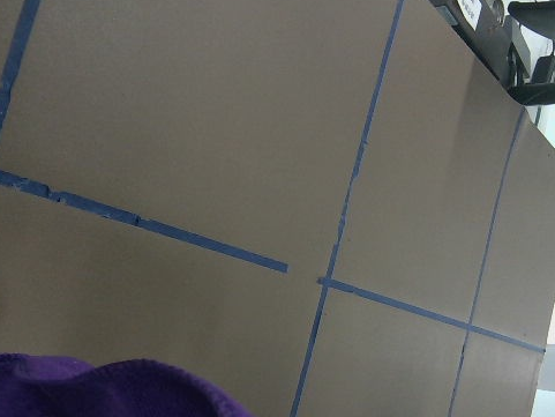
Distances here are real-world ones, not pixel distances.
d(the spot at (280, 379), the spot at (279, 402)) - 2.7 cm
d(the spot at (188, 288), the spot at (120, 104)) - 17.4 cm
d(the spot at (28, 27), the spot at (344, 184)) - 38.0 cm
